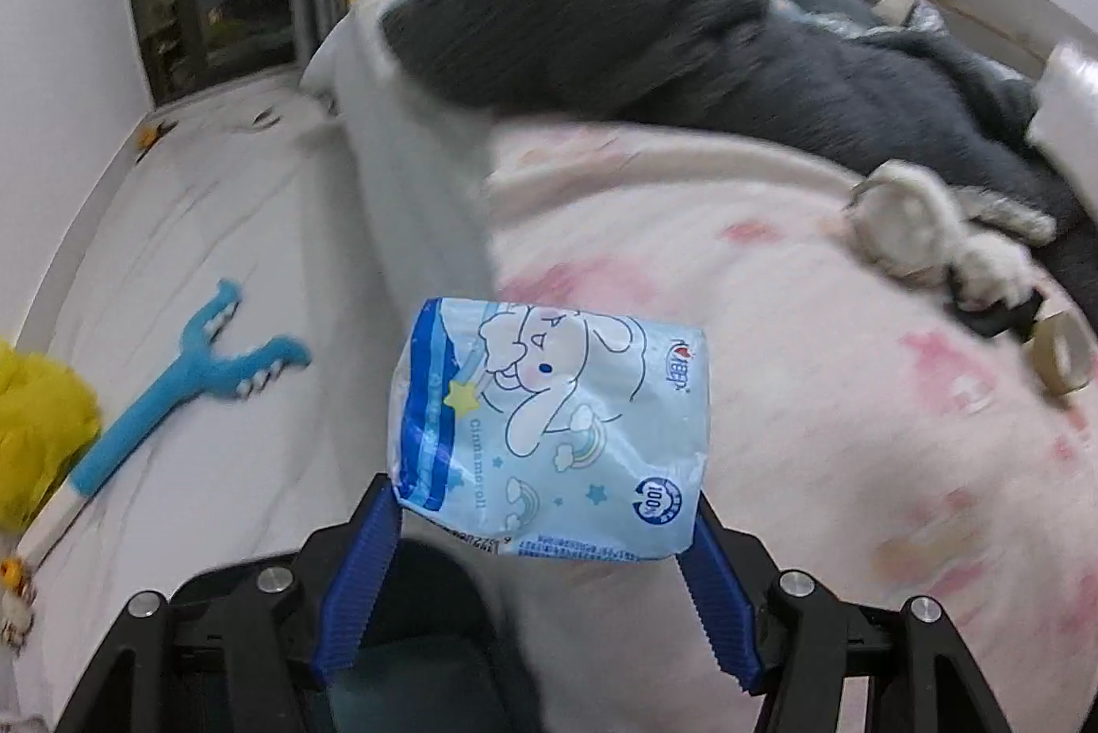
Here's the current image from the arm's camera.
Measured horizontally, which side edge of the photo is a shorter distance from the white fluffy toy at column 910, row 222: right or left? right
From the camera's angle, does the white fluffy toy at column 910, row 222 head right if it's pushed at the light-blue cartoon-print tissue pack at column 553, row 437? no
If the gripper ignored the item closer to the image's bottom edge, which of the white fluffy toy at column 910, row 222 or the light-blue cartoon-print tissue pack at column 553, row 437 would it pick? the white fluffy toy
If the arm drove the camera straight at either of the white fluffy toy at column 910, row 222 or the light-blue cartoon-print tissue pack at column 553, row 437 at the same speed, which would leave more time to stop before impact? the white fluffy toy
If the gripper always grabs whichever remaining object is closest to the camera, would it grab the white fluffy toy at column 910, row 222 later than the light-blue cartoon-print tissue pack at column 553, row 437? yes
